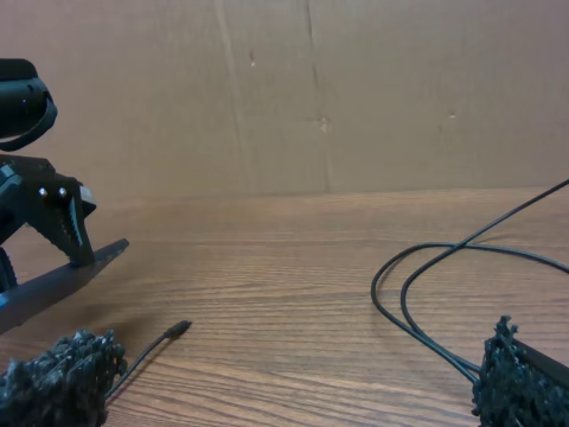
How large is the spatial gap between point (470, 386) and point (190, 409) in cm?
21.8

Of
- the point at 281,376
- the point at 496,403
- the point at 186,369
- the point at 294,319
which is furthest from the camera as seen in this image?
the point at 294,319

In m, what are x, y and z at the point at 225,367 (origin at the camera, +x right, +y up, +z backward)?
(-0.052, -0.137, -0.345)

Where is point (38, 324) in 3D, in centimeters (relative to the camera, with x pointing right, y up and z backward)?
(-28.5, -12.9, -45.6)

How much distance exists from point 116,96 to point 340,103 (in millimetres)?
411

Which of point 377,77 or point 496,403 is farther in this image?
point 377,77

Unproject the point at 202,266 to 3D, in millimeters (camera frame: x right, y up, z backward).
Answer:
(-107, -69, -510)

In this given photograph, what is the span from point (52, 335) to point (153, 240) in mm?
205

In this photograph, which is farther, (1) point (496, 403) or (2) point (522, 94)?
(2) point (522, 94)

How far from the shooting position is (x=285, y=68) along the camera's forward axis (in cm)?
59.1

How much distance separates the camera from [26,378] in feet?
0.223

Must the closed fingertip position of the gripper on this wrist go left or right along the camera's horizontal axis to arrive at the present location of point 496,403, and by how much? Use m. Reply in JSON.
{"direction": "right", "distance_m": 0.045}

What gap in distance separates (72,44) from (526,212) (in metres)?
0.779

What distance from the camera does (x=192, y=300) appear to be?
0.444m

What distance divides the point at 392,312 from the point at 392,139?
0.310 m

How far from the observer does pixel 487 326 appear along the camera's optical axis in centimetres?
32.9

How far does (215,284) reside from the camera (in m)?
0.466

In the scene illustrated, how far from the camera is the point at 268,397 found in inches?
12.07

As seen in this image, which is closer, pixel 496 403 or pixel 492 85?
pixel 496 403

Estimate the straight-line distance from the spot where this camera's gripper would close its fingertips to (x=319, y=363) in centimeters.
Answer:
25.2

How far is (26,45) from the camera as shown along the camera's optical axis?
0.721 meters

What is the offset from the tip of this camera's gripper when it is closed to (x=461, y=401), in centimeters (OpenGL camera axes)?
(12.5, -10.2, -17.7)

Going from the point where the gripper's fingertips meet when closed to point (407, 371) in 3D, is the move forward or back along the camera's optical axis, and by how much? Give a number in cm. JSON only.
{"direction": "forward", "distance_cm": 20.9}

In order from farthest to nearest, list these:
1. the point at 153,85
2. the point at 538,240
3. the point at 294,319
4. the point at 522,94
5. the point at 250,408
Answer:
the point at 153,85
the point at 522,94
the point at 538,240
the point at 294,319
the point at 250,408

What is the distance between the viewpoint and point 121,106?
0.713 metres

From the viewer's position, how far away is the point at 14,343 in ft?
1.416

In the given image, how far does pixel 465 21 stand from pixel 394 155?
0.667 ft
